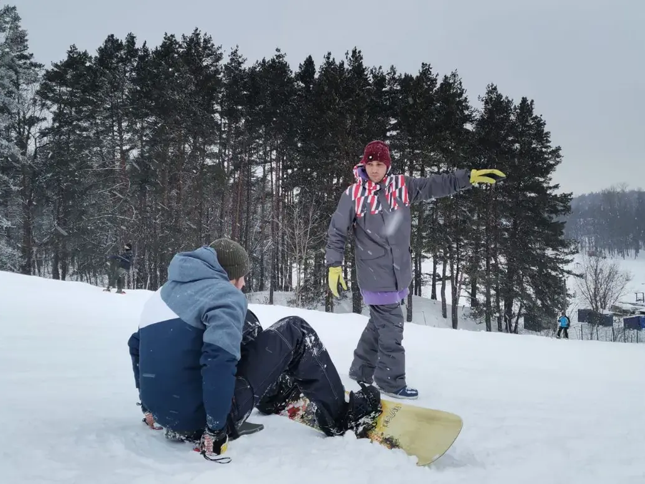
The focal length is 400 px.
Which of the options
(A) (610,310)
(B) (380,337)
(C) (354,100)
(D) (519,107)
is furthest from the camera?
(A) (610,310)

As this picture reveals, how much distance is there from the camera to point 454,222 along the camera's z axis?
21355mm

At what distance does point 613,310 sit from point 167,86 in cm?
3609

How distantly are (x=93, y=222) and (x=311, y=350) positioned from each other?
2651 centimetres

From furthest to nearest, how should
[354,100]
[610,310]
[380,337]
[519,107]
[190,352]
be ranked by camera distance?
[610,310]
[519,107]
[354,100]
[380,337]
[190,352]

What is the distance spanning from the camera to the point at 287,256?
995 inches

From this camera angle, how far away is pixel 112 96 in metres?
23.2

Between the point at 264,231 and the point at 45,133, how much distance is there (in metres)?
14.7

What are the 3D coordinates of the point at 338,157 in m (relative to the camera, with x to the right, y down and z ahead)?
(0.75, -3.89, 18.31)

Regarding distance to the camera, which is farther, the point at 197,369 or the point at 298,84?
the point at 298,84

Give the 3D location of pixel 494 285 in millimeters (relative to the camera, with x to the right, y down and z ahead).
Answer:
(8996, 2272, 20714)

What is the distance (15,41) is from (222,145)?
14689 millimetres

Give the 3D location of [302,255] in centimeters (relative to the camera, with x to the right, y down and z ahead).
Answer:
(-97, 65, 1917)

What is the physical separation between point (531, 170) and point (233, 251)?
2372 cm

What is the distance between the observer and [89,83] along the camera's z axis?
23.4 m

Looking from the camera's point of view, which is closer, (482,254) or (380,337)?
(380,337)

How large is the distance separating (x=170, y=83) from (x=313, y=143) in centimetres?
879

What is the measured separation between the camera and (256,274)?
30.5 m

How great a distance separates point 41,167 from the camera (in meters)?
24.6

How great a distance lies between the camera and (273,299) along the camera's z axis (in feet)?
78.1

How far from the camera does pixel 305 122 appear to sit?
2102 centimetres

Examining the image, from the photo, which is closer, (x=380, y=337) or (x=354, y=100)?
(x=380, y=337)

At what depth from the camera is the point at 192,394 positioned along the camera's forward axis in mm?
1663
